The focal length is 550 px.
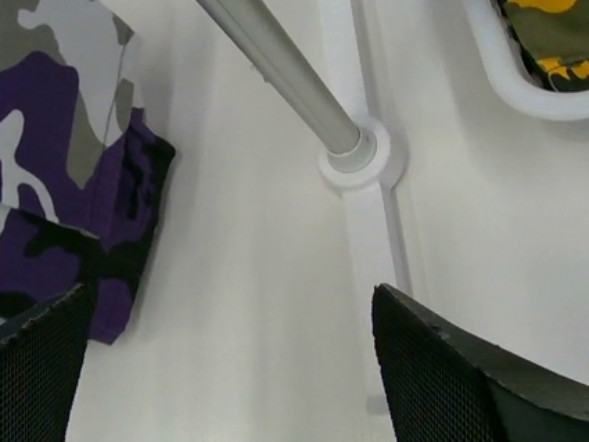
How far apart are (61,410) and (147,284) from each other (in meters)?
0.343

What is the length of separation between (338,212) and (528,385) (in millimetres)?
324

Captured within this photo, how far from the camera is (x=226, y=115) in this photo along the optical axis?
1.595 ft

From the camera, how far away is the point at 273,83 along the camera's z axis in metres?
0.299

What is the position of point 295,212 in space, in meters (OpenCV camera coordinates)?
(0.000, -0.006, 0.422)

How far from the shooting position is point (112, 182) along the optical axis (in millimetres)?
392

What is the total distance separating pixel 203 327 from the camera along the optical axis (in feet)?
1.372

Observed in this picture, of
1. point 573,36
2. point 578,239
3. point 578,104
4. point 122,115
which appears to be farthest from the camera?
point 122,115

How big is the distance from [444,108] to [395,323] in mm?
304

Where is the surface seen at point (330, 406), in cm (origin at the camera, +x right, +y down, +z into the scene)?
(2.3, 12.2, 36.0)

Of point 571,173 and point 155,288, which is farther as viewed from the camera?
point 155,288

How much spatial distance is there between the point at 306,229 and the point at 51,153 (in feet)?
0.621

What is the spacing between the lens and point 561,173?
1.165ft

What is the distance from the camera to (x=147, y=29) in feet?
1.886

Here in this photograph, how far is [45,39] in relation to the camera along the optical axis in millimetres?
348

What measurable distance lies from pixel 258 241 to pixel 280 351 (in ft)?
0.287

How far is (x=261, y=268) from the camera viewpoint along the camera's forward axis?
41.7 centimetres

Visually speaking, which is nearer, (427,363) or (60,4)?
(427,363)

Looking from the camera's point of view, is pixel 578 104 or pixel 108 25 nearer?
pixel 578 104

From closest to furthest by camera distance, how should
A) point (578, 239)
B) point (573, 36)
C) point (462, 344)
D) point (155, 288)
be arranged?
point (462, 344) → point (573, 36) → point (578, 239) → point (155, 288)

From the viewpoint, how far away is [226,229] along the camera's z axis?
17.42 inches

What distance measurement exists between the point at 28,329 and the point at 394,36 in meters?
0.402

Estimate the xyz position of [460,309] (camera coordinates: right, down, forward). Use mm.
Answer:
(103, 55, 350)
